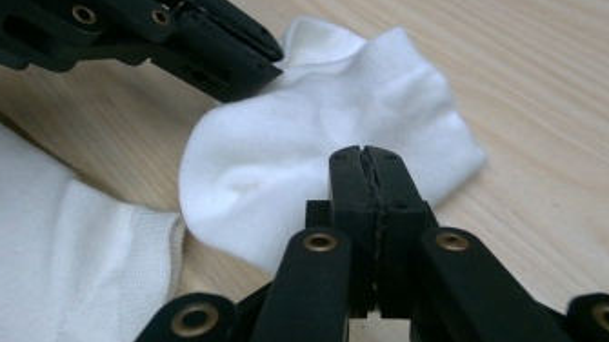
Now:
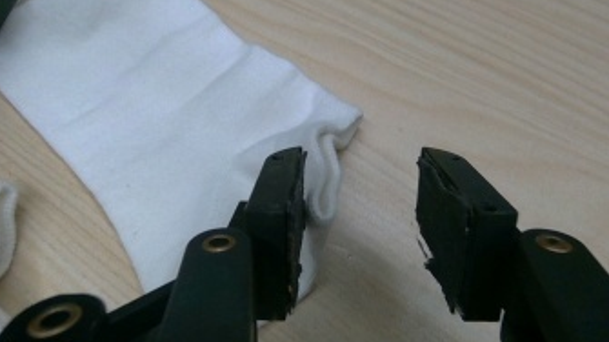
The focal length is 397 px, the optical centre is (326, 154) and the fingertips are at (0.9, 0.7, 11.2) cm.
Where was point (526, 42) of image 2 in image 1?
out of view
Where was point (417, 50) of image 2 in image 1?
[573, 118]
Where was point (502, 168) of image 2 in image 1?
out of view
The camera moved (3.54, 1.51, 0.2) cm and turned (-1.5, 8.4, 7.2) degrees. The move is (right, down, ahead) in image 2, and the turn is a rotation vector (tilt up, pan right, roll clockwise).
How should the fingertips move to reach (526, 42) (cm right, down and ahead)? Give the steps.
Match in image 1: out of view, so can't triangulate
Depth by eye ≈ 18.2 cm
Right of the camera = (x - centre x) × depth / focal length = (526 - 326) × 18.2 / 397 = 9.2 cm
Down from the camera = (y - centre y) × depth / focal length = (42 - 154) × 18.2 / 397 = -5.1 cm
From the fingertips = (right, down, depth) - fingertips = (9.2, -5.1, 18.2) - (0.9, 0.7, 11.2) = (8.3, -5.8, 7.0) cm
Would closing now pinch that exact spot? no
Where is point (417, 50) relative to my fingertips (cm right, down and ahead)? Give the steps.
Match in image 1: (573, 118)
Lens distortion: small
Corrected for the turn = (573, 118) rotated by (1.5, -8.4, -7.2) degrees = (493, 85)
Parallax in x = 493 - 417 = 76 px
Pixels from centre = 493 - 326 = 167 px
Depth = (focal length × move right - pixels from centre × move ahead) / parallax = (397 × 3.54 - 167 × 0.2) / 76 = (1405.38 - 33.4) / 76 = 1371.98 / 76 = 18.1 cm
Right of the camera = (x - centre x) × depth / focal length = (417 - 326) × 18.1 / 397 = 4.1 cm
Down from the camera = (y - centre y) × depth / focal length = (50 - 154) × 18.1 / 397 = -4.7 cm
From the fingertips = (right, down, depth) - fingertips = (4.1, -4.7, 18.1) - (0.9, 0.7, 11.2) = (3.2, -5.4, 6.9) cm
Would closing now pinch that exact spot? no
